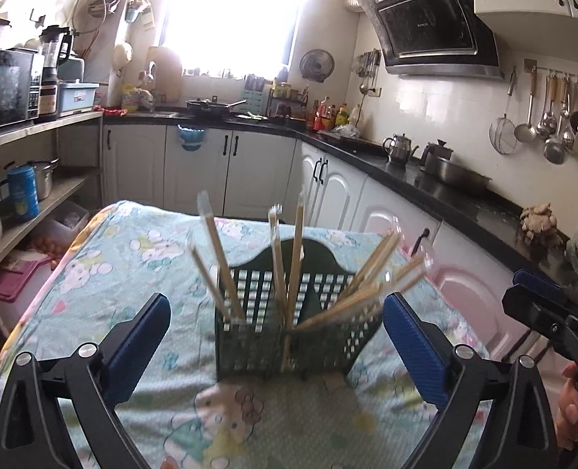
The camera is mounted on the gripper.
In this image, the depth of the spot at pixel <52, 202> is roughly 777 mm.
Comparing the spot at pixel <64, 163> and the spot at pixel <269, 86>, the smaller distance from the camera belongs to the spot at pixel <64, 163>.
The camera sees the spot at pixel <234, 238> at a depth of 570 mm.
